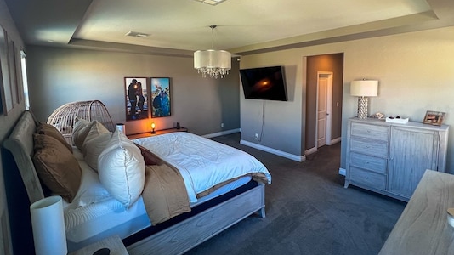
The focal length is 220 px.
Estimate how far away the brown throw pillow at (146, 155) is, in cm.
254.5
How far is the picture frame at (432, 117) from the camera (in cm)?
303.5
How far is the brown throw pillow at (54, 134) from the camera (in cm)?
235.2
